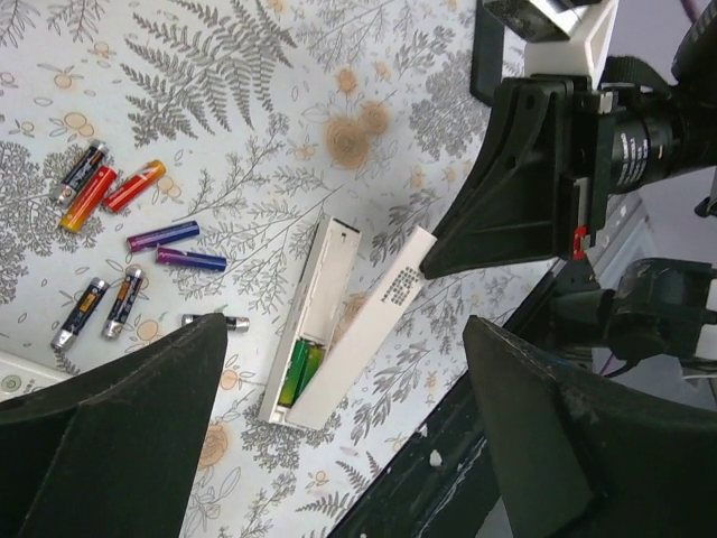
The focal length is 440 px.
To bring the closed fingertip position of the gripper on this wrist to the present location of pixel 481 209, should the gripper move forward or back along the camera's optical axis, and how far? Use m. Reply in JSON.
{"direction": "forward", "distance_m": 0.103}

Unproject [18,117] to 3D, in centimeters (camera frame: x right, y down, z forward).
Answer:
(-18.6, -8.8, 24.4)

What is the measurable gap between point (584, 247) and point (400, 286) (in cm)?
10.9

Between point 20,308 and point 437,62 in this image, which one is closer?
point 20,308

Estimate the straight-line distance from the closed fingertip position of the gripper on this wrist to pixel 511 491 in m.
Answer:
0.069

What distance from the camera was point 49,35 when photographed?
25.7cm

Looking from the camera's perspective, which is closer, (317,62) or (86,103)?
(86,103)

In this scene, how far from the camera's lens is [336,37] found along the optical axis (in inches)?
14.74

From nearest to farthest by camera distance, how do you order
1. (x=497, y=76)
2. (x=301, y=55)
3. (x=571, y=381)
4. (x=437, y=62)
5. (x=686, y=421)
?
(x=686, y=421)
(x=571, y=381)
(x=301, y=55)
(x=437, y=62)
(x=497, y=76)

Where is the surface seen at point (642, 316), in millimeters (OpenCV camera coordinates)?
(259, 38, 384)

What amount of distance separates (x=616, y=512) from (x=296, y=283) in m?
0.274

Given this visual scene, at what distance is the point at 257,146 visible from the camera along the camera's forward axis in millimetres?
323

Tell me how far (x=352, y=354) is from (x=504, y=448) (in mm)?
171

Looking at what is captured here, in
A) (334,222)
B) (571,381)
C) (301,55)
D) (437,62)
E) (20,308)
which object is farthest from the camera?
(437,62)

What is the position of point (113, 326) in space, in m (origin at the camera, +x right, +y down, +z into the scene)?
(-0.135, 0.031, 0.250)

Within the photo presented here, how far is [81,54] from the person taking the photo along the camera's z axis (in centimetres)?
26.5

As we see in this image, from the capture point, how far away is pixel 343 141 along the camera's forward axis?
0.366 meters

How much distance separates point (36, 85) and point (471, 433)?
0.425 meters

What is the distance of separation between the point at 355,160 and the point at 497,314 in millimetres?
215

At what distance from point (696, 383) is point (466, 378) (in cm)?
53.0

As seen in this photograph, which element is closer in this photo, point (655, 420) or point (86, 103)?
point (655, 420)

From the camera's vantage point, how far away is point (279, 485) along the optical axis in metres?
0.303

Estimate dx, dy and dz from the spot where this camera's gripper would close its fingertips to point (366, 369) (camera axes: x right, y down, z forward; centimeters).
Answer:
(1.5, 5.9, 20.4)

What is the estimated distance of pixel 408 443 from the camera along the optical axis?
371 mm

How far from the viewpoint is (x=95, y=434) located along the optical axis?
7.4 centimetres

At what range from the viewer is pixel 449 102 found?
1.458 ft

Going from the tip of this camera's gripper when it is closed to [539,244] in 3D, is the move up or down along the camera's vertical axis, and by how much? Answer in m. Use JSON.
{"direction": "up", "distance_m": 0.035}
